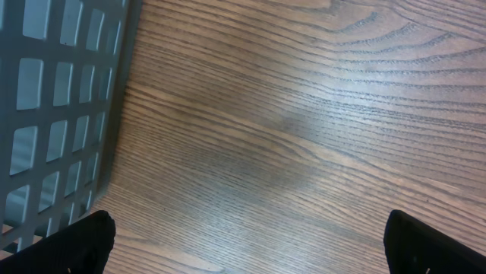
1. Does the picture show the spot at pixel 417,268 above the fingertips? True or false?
False.
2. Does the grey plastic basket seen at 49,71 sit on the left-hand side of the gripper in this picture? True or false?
True.
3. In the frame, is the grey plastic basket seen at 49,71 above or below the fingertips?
Above.
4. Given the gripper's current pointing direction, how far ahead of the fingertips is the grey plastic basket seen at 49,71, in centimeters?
Roughly 6.4 centimeters.
